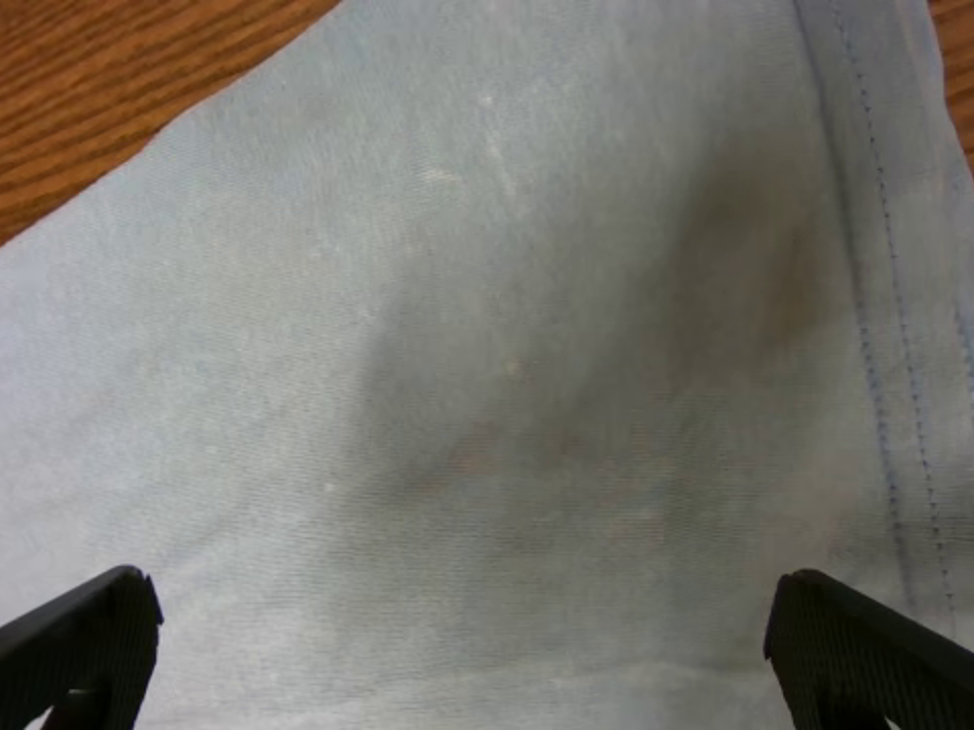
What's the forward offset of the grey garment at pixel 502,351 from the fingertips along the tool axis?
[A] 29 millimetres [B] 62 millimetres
B
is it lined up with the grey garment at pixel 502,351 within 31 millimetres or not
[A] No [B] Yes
B
